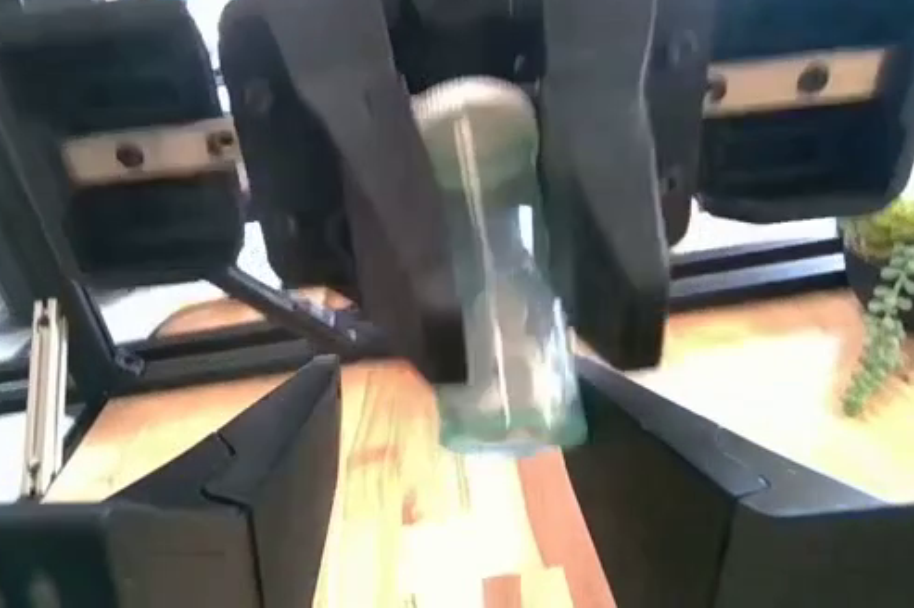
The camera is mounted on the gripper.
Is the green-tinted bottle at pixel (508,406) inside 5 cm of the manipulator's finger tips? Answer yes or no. yes
